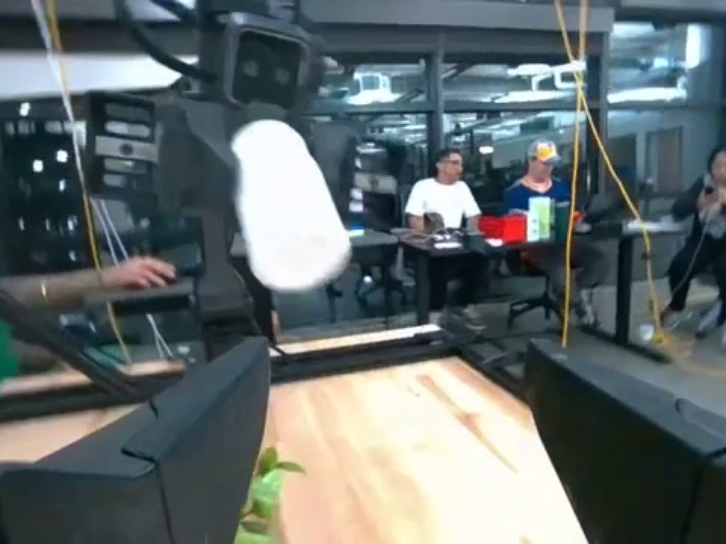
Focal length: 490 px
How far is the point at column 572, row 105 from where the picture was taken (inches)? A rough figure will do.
159 inches.
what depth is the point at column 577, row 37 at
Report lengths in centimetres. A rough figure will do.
394 centimetres.
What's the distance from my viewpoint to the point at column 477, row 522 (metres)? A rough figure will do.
0.41 metres.
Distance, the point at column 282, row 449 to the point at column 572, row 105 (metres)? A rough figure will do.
4.25 metres.
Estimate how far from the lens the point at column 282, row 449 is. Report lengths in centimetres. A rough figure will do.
54 centimetres.
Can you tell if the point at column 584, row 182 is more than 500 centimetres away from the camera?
No.
